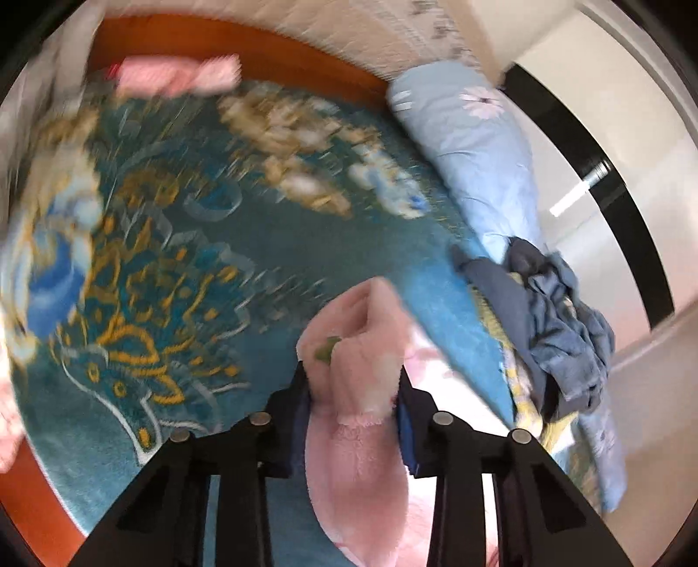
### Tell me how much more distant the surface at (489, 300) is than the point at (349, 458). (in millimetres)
Something like 276 mm.

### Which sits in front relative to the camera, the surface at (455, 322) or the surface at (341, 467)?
The closer one is the surface at (341, 467).

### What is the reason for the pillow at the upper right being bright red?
It is light blue, not red.

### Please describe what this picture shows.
A black two-fingered gripper is positioned around a bunched pink fabric item on a bed with a teal patterned cover, with a pillow and dark crumpled cloth along the far side.

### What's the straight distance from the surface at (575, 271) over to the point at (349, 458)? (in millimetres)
Best guess: 1969 mm.

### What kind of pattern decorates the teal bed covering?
A floral pattern.

